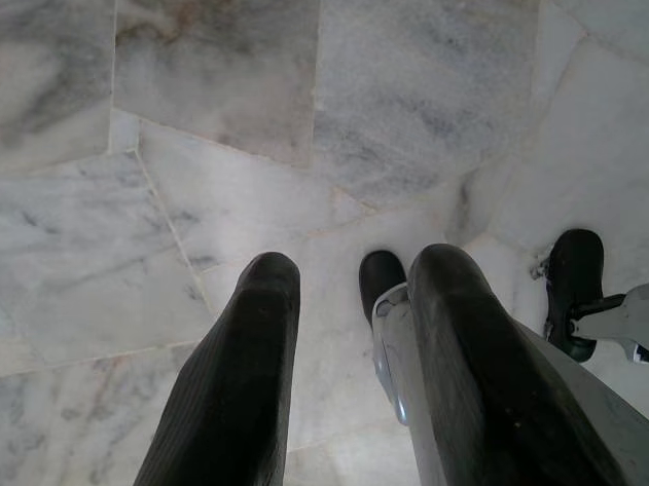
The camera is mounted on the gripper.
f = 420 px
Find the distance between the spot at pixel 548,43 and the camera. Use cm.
Roughly 59.3 cm
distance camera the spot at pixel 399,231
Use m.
Roughly 0.626 m
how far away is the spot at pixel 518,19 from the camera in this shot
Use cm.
Roughly 59.2 cm
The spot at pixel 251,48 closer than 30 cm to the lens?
No
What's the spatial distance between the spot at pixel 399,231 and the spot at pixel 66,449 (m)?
Roughly 0.653 m
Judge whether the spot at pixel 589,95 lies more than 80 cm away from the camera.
No
